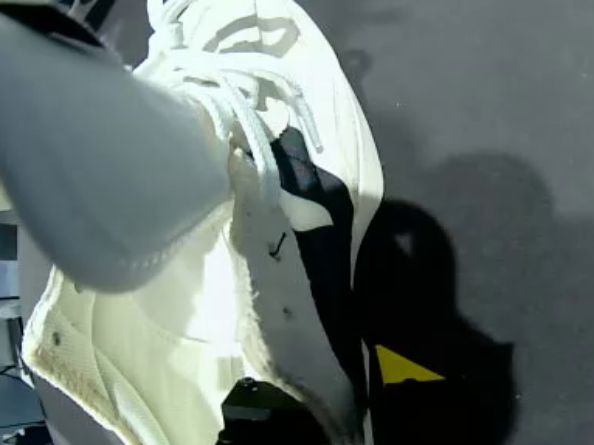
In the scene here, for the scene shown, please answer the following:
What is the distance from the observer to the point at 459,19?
15.1 cm

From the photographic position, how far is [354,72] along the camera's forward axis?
0.557 ft

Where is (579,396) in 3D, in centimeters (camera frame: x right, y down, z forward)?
(14.8, 9.6, 11.0)

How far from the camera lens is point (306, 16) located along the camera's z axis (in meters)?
0.182

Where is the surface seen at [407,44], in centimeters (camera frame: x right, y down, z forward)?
(5.9, -10.3, 16.1)

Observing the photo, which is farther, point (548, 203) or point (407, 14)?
point (407, 14)

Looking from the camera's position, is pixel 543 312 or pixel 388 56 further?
pixel 388 56

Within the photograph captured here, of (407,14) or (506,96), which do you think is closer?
(506,96)

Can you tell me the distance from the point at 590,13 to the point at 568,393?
245 millimetres

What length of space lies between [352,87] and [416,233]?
8.7 centimetres

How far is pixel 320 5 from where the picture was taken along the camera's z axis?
18.3 centimetres

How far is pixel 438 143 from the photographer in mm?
151

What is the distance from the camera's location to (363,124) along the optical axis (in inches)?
6.24

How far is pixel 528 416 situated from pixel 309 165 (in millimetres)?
177

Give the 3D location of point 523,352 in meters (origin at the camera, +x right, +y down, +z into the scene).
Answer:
(0.111, 0.066, 0.126)

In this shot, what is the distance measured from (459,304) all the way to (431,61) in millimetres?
131

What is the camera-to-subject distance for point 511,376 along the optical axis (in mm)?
127

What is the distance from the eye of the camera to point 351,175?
0.150 meters

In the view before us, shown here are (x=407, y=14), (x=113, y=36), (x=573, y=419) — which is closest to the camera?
(x=573, y=419)

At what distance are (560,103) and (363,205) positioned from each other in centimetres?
12.7

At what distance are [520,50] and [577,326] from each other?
0.159 metres

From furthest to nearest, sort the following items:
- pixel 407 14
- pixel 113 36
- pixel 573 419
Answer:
pixel 113 36 > pixel 407 14 > pixel 573 419

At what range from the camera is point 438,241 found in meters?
0.148
